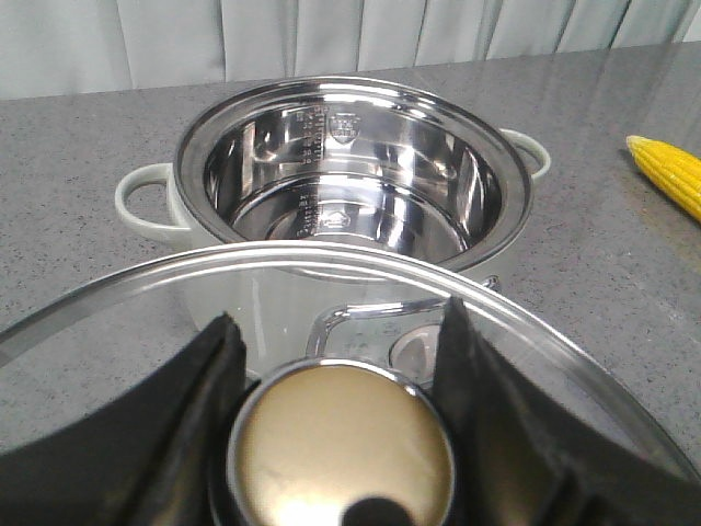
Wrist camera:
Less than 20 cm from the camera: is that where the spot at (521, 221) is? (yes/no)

No.

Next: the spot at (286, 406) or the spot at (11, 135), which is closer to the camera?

spot at (286, 406)

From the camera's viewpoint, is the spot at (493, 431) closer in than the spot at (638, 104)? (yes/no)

Yes.

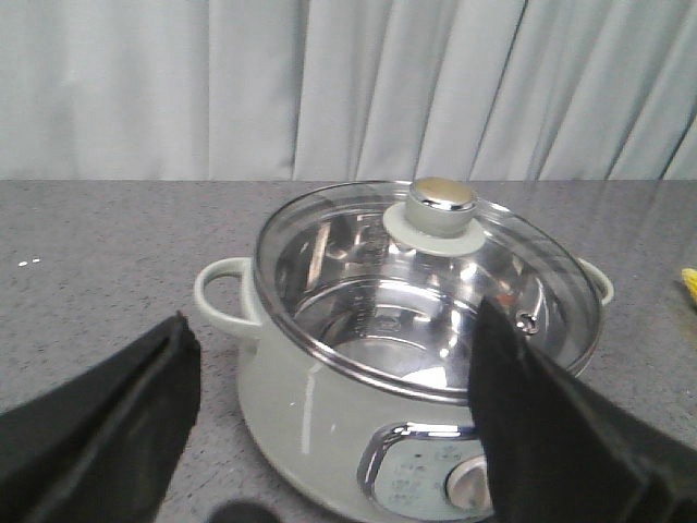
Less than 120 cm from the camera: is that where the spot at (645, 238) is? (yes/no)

Yes.

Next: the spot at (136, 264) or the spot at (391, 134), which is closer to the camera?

spot at (136, 264)

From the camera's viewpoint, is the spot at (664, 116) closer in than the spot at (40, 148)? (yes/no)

No.

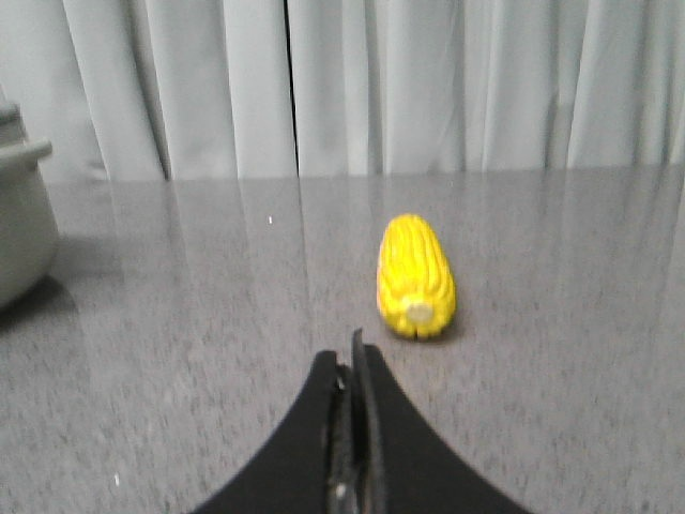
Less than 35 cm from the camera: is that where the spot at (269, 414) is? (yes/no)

Yes.

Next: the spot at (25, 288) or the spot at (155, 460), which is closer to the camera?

spot at (155, 460)

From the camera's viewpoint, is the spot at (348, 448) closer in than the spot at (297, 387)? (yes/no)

Yes.

